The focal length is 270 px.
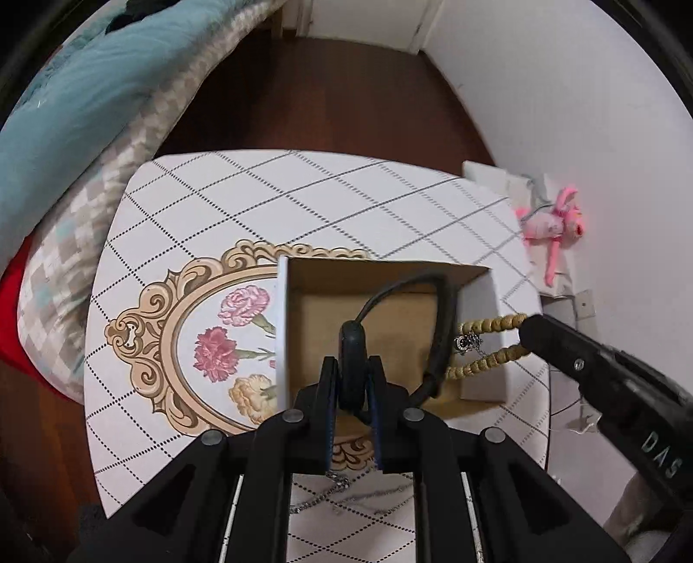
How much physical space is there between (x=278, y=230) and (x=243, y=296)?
75mm

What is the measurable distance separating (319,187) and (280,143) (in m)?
0.74

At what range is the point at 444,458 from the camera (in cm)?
6.0

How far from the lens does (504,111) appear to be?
2.581 ft

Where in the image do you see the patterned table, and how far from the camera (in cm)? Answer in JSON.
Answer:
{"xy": [303, 195], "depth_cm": 27.1}

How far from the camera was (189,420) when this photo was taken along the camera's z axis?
185 mm

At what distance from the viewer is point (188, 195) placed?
245mm

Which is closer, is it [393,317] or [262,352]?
[262,352]

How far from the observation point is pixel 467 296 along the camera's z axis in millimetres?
242

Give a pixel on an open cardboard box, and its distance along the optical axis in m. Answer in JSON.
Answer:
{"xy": [381, 266], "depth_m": 0.198}

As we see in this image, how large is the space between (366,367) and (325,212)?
19.8cm

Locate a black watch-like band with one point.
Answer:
(445, 325)

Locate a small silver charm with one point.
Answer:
[466,344]

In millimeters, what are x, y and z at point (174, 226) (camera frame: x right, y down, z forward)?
(-185, -73, 232)

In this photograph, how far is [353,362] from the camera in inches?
4.43

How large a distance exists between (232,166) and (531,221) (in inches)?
29.88

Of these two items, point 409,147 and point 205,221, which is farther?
point 409,147

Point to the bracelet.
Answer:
(490, 325)

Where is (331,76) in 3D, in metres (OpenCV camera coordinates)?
(-0.089, -1.144, 1.042)

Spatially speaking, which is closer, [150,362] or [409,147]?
[150,362]

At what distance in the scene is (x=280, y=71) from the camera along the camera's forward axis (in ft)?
3.26

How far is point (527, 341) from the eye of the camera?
110 millimetres
